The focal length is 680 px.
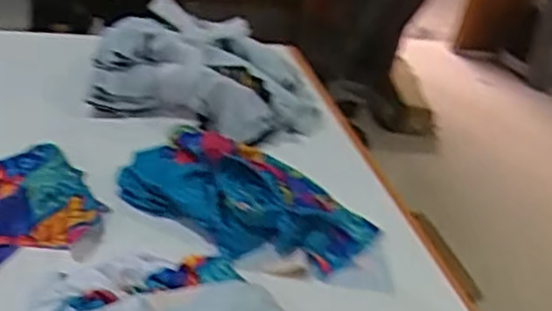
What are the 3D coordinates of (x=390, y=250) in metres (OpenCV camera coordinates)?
(0.171, 0.143, 1.049)

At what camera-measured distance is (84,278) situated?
88.6cm

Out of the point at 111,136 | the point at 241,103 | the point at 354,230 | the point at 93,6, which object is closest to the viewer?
the point at 354,230

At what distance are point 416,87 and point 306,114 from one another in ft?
5.087

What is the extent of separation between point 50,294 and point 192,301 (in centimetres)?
20.5

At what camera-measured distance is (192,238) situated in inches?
40.24

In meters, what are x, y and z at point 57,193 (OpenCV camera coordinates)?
(-0.339, 0.058, 1.024)

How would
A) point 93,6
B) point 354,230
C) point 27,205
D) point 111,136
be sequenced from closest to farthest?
point 27,205
point 354,230
point 111,136
point 93,6

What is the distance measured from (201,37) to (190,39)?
2.9 centimetres

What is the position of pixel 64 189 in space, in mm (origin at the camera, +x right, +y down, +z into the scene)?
(-332, 53, 1037)

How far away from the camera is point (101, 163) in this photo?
1450 mm

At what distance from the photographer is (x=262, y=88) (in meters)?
1.315

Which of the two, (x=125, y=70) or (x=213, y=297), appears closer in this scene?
(x=213, y=297)

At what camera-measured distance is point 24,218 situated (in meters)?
0.961

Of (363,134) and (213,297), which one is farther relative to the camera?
(363,134)

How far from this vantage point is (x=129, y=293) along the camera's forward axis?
0.824 metres

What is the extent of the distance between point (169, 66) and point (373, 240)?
50.8cm

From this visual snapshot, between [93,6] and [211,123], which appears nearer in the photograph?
[211,123]

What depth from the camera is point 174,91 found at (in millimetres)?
1281

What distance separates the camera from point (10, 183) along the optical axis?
1026 mm

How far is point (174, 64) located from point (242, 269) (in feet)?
1.592

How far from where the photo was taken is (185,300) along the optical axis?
0.797m

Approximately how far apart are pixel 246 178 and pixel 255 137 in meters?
0.210
